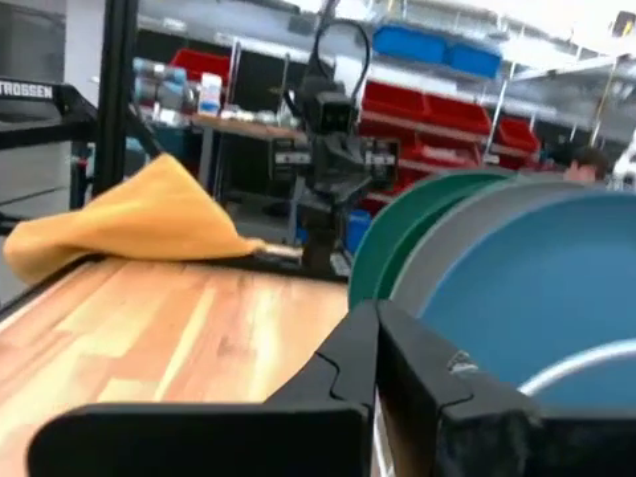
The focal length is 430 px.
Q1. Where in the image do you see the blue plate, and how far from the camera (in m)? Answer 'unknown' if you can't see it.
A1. (595, 292), 0.243 m

